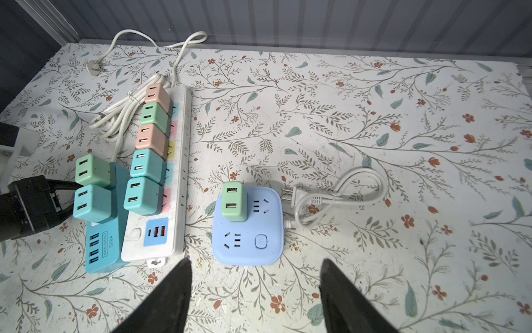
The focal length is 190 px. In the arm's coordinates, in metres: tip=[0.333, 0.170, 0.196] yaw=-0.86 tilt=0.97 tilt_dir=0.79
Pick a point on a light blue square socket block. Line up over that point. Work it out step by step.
Light blue square socket block: pixel (148, 164)
Going straight down, the gripper lands at: (269, 270)
Offset right in the picture ≈ -0.162 m
Offset up in the picture ≈ 0.124 m
Picture right, in the arm's axes = (cos(yaw), sin(yaw)) = (cos(-0.86), sin(-0.86)) = (0.652, -0.758)
Picture up, in the arm's axes = (-sin(yaw), cos(yaw)) = (0.758, 0.652)
Move = offset right · picture right + offset up · picture up = -0.162 · (0.652, -0.758) + 0.124 · (0.758, 0.652) = (-0.012, 0.204) m
Target = tip + move = (0.333, 0.170) + (-0.012, 0.204) = (0.321, 0.374) m
Distance to move = √((-0.012)² + 0.204²) = 0.204 m
Lined up before the move (within 0.02 m)? 0.204 ≥ 0.02, so no
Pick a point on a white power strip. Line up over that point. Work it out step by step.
White power strip: pixel (154, 253)
Going straight down, the gripper lands at: (269, 270)
Offset right in the picture ≈ -0.155 m
Offset up in the picture ≈ 0.020 m
Picture right, in the arm's axes = (cos(yaw), sin(yaw)) = (cos(-0.86), sin(-0.86)) = (0.652, -0.758)
Picture up, in the arm's axes = (-sin(yaw), cos(yaw)) = (0.758, 0.652)
Move = offset right · picture right + offset up · picture up = -0.155 · (0.652, -0.758) + 0.020 · (0.758, 0.652) = (-0.086, 0.131) m
Target = tip + move = (0.333, 0.170) + (-0.086, 0.131) = (0.247, 0.301) m
Distance to move = √((-0.086)² + 0.131²) = 0.157 m
Lined up before the move (within 0.02 m)? 0.157 ≥ 0.02, so no
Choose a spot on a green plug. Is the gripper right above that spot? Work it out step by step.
Green plug: pixel (233, 190)
Going straight down, the gripper lands at: (269, 270)
Offset right in the picture ≈ -0.038 m
Offset up in the picture ≈ 0.082 m
Picture right, in the arm's axes = (cos(yaw), sin(yaw)) = (cos(-0.86), sin(-0.86)) = (0.652, -0.758)
Picture up, in the arm's axes = (-sin(yaw), cos(yaw)) = (0.758, 0.652)
Move = offset right · picture right + offset up · picture up = -0.038 · (0.652, -0.758) + 0.082 · (0.758, 0.652) = (0.037, 0.082) m
Target = tip + move = (0.333, 0.170) + (0.037, 0.082) = (0.370, 0.252) m
Distance to move = √(0.037² + 0.082²) = 0.090 m
Lined up (within 0.02 m)? 0.090 ≥ 0.02, so no
